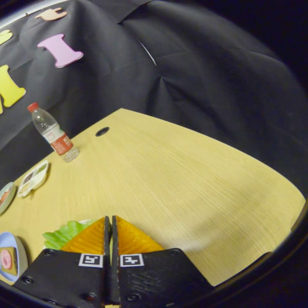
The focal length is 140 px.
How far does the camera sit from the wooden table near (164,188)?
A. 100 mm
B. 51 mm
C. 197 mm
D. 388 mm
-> C
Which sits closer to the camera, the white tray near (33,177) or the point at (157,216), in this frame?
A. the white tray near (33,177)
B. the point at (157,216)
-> B
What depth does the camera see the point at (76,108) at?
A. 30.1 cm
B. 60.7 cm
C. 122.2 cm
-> B
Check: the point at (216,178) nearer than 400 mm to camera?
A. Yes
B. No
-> A
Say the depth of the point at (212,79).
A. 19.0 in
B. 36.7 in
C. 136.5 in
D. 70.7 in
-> A
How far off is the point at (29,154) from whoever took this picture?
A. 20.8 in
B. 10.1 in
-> A
